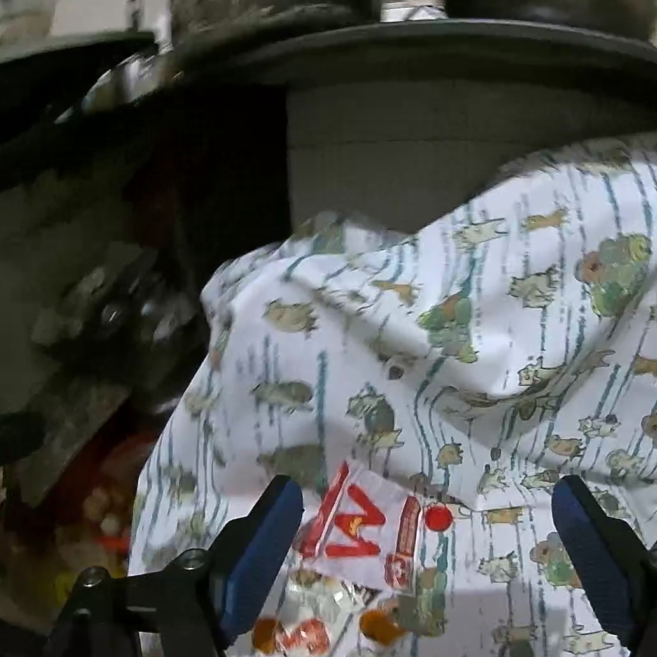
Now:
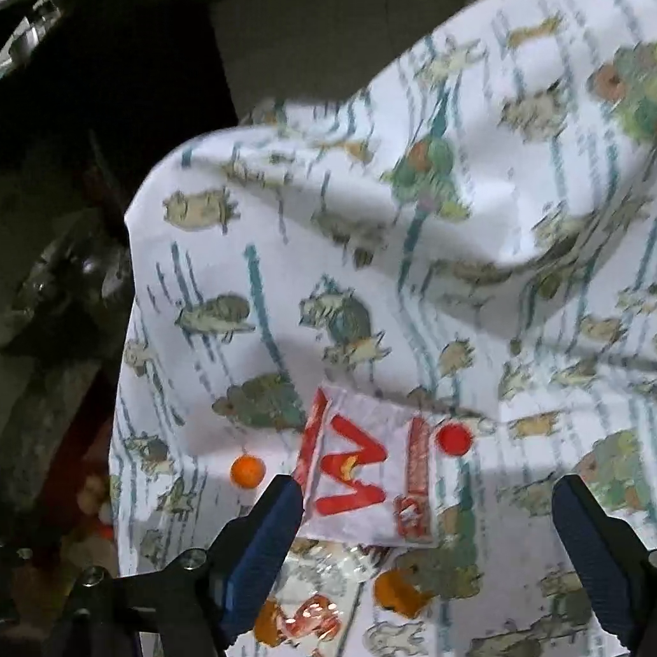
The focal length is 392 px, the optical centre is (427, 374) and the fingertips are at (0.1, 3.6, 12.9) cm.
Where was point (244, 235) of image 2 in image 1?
[319, 342]
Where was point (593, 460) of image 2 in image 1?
[546, 546]
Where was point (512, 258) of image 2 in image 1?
[501, 392]
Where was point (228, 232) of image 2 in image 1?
[309, 338]
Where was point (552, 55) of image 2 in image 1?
[553, 244]
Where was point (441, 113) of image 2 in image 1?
[469, 279]
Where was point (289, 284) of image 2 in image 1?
[342, 383]
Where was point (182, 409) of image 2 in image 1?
[229, 455]
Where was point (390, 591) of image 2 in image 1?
[373, 624]
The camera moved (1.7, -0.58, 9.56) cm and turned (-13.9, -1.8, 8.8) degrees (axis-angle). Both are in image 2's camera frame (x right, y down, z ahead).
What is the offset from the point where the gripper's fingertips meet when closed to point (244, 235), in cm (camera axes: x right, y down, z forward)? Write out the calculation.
In image 1: (319, 342)
Lens distortion: too large to triangulate
Depth ≈ 18.4 cm
Right of the camera ≈ -9.8 cm
Down from the camera ≈ -7.5 cm
From the fingertips = (right, down, depth) − fingertips = (-9.8, -7.5, 18.4) − (0.1, 3.6, 12.9) = (-9.9, -11.1, 5.5) cm
Between the fingers? no
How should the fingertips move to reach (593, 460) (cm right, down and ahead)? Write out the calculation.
In image 1: (546, 546)
Lens distortion: too large to triangulate
Depth ≈ 30.5 cm
Right of the camera ≈ 14.0 cm
Down from the camera ≈ 7.3 cm
From the fingertips = (right, down, depth) − fingertips = (14.0, 7.3, 30.5) − (0.1, 3.6, 12.9) = (13.9, 3.7, 17.6) cm
Between the fingers? no
